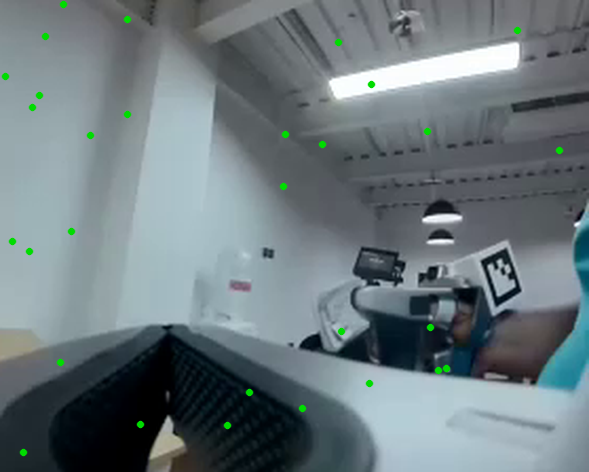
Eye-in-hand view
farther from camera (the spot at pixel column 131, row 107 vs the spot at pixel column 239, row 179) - The spot at pixel column 239, row 179
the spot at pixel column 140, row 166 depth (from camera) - 135 centimetres
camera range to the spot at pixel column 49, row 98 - 103 centimetres
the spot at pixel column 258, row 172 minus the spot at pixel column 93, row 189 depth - 150 centimetres
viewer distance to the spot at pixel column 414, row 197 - 551 centimetres
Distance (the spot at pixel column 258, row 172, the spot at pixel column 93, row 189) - 167 centimetres
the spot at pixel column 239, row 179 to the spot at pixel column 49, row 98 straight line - 164 centimetres
